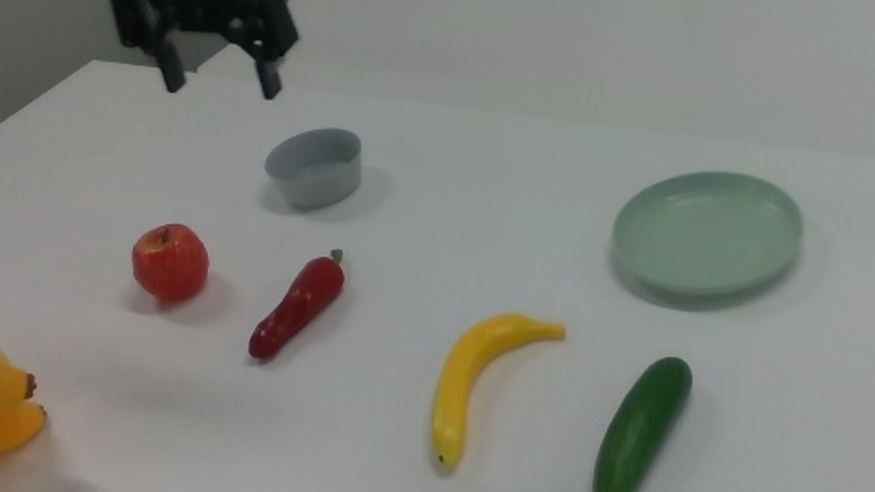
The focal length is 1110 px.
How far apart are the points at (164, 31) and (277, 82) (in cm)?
9.9
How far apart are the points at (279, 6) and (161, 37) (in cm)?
10.7
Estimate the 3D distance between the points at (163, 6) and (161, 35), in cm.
2.6
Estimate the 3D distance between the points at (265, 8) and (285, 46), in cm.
3.9
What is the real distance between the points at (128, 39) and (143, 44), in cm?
1.3
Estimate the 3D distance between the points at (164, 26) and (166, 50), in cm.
4.2
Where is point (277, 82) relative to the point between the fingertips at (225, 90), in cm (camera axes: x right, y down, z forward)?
5.1, -0.4, -2.6
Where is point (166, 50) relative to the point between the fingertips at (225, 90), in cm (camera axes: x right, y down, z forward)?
-4.7, -3.3, -1.0
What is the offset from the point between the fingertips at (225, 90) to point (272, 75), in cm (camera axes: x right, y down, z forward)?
4.8, -1.0, -3.2
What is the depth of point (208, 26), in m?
0.899
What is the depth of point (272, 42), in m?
0.890
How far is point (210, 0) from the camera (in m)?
0.882
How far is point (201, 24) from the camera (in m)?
0.900
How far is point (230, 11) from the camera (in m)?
0.886
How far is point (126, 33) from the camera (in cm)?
92.5
